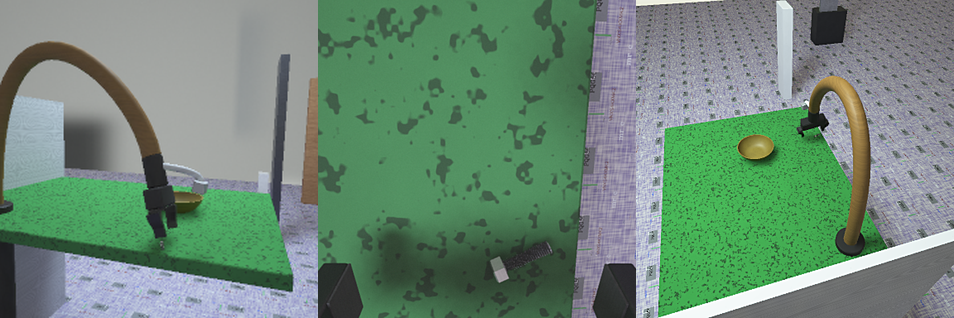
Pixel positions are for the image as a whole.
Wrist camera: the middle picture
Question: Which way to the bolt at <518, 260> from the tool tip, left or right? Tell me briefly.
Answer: I'd say right.

